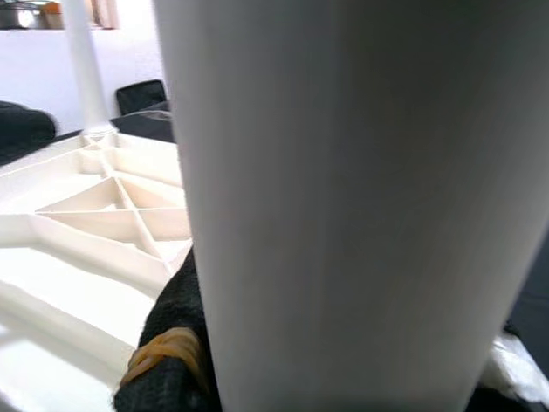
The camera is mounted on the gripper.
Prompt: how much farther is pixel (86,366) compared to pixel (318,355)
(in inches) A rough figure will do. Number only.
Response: 5

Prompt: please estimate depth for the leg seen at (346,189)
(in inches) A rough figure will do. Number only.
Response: 2

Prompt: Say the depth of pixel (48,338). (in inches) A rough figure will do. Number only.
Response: 8

